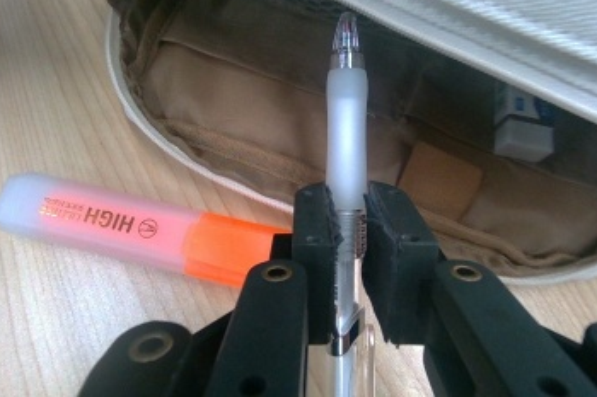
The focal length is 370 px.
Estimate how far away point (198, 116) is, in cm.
15.5
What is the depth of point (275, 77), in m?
0.159
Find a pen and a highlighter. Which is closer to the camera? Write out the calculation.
Pen: pixel (347, 87), depth ≈ 9.9 cm
Highlighter: pixel (205, 246), depth ≈ 13.1 cm
Comparison: 9.9 < 13.1
Closer: pen
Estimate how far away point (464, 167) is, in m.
0.137
